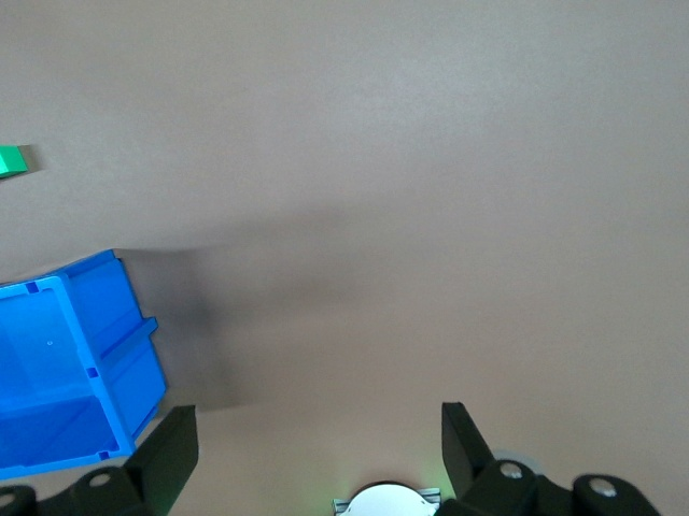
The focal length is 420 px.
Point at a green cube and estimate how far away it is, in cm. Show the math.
Position in the image: (13, 163)
Edge pixels: (13, 146), (13, 174)
Size in pixels = 174 − 146 = 28 px
Real size ≈ 3.9 cm
Distance = focal length × real size / size in pixels = 420 × 3.9 / 28 = 58.5 cm
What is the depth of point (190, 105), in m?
0.552
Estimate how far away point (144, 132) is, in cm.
56.5
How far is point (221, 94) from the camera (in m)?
0.545
